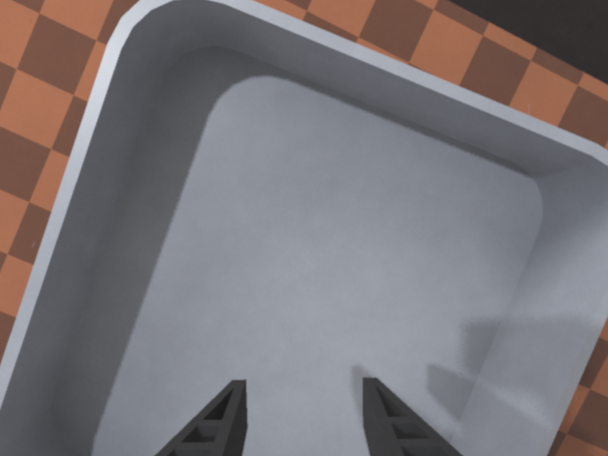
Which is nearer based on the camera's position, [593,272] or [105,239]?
[593,272]

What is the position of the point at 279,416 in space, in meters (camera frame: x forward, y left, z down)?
(0.293, 0.015, 0.121)

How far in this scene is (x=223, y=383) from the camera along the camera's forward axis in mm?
287

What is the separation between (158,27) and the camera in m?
0.213

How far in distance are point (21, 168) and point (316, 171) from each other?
6.88 inches

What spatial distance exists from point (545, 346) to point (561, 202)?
85mm

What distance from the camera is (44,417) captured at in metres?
0.272

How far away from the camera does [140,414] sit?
286 millimetres

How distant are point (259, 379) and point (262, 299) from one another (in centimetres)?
5.2

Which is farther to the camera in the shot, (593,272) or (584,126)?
(584,126)

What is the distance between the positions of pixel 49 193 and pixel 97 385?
121 mm

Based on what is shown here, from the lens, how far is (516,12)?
79.6 cm

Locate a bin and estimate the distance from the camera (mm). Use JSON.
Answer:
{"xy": [301, 253], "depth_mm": 283}

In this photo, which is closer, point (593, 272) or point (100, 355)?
point (593, 272)

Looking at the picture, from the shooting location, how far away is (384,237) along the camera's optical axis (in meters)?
0.285

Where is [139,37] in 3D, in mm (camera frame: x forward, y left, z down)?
(207, 75, -87)

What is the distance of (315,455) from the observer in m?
0.297

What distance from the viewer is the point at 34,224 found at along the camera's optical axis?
0.892ft
